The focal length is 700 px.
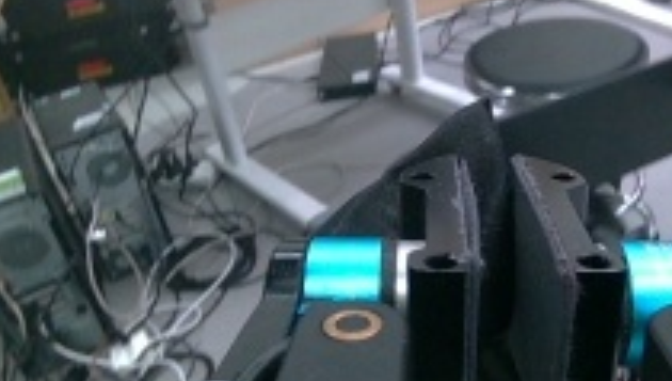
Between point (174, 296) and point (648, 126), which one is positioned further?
point (174, 296)

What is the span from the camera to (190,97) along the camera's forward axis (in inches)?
93.61

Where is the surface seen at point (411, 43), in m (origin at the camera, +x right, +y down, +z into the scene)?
(0.215, -0.414, 1.941)

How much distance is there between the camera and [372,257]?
0.276 feet

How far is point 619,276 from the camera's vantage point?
7.4 centimetres

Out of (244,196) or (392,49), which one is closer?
(244,196)

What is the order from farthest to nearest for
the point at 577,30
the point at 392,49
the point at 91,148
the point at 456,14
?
the point at 456,14 → the point at 392,49 → the point at 91,148 → the point at 577,30

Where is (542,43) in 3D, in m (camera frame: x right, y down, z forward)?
(0.366, -0.261, 1.196)

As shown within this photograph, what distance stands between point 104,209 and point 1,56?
1.217 meters

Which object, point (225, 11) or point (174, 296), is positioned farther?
point (225, 11)

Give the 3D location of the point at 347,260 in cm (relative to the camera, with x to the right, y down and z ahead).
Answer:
(0.2, 0.8, 8.4)

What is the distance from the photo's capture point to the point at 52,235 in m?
1.280

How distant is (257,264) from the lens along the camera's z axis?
4.992ft

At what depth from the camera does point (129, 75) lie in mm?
2592

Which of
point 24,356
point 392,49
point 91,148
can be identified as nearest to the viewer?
point 24,356

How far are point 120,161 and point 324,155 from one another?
576 millimetres

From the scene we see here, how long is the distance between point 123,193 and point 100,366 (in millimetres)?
362

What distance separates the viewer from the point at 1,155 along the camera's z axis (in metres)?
1.388

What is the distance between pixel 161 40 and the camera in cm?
257.2

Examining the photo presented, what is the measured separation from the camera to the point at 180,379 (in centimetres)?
128.6

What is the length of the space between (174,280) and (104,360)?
0.237 m

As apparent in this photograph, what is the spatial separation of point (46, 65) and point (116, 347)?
1.444 metres
